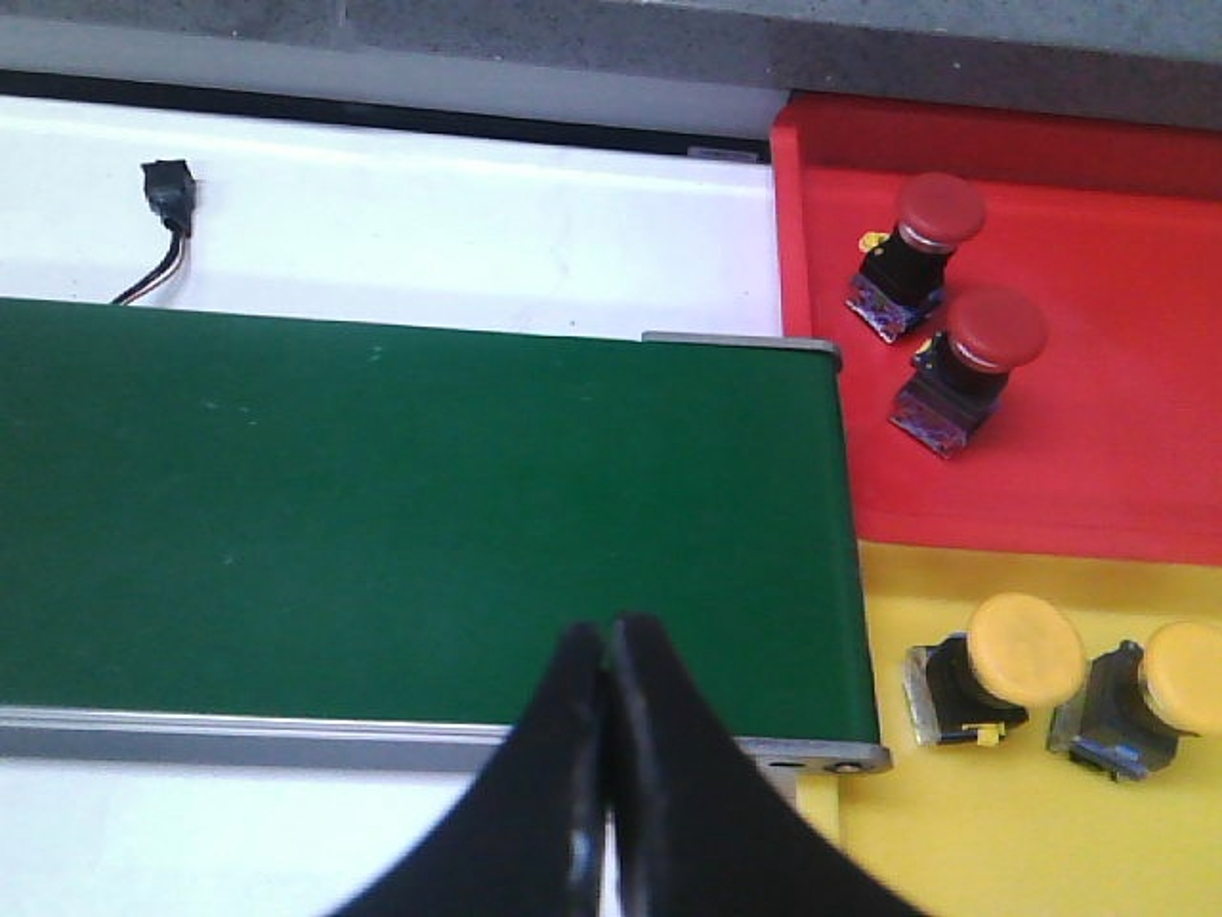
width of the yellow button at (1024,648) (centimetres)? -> 3.7 centimetres.
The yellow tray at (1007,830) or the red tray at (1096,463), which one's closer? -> The yellow tray.
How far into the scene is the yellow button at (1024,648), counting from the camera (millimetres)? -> 301 millimetres.
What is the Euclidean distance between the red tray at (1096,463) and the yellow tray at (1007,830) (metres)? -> 0.170 metres.
